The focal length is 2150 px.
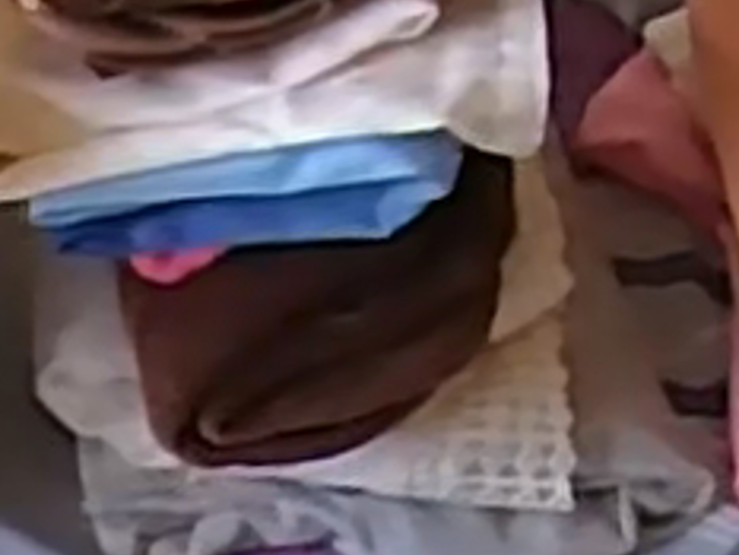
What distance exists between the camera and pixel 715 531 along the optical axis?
0.712 meters

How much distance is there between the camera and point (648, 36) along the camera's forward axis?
34.68 inches

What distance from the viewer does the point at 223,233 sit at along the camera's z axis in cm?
62.8

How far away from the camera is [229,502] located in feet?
2.337

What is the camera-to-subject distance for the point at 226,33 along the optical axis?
1.944ft

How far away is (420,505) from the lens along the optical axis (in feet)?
2.306

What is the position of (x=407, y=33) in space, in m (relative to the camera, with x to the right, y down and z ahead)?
(0.011, -0.068, 0.595)

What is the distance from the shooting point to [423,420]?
69.4cm

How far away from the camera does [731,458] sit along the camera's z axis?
73.6 cm

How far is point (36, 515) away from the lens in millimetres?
716

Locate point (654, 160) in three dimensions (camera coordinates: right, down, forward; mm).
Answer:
(111, -45, 828)

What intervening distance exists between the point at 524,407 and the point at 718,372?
0.328ft

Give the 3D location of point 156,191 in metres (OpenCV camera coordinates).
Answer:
(-0.060, -0.024, 0.611)

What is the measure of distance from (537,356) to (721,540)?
86 mm

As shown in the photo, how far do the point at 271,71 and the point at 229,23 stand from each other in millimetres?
21
